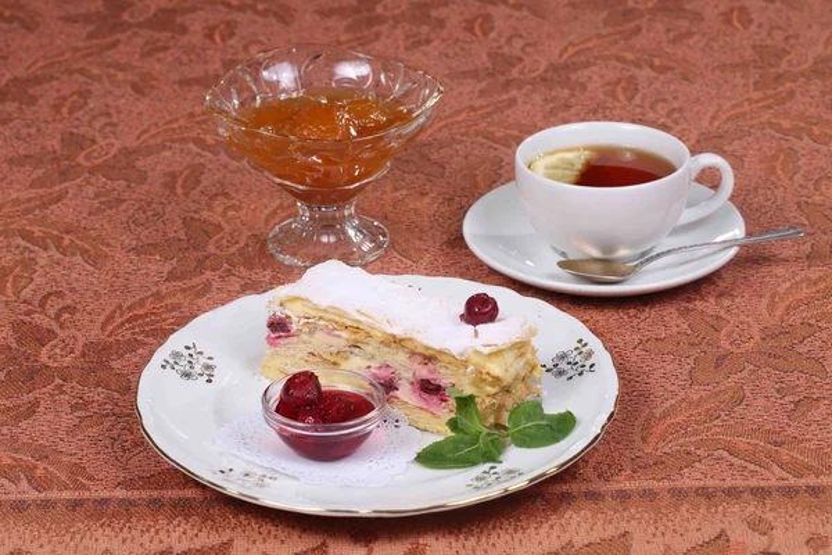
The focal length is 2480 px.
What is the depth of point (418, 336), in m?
1.195
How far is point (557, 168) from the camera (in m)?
1.345
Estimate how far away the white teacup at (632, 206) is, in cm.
131.0
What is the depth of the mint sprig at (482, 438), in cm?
114.4
